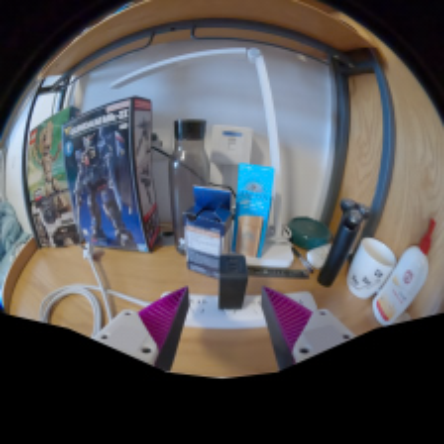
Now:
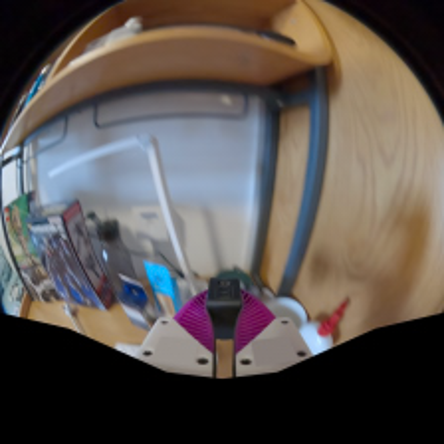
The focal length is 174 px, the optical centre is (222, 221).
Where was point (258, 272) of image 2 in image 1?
[328, 225]
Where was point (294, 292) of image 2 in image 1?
[377, 233]
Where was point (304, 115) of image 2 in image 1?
[369, 78]
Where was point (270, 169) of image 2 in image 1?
[345, 117]
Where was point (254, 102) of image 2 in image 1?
[325, 64]
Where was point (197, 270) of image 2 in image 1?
hidden
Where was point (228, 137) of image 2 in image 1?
[307, 85]
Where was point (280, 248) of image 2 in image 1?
[359, 192]
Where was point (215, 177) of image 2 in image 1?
[296, 115]
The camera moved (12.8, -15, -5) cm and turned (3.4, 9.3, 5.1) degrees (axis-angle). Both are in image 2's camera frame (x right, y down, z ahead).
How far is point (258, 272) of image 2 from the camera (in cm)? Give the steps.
Match in image 1: (328, 225)
Lens distortion: too large to triangulate
Depth by eye: about 56.6 cm
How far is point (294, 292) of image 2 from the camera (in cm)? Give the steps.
Match in image 1: (377, 233)
Lens distortion: too large to triangulate
Depth by eye: about 36.3 cm
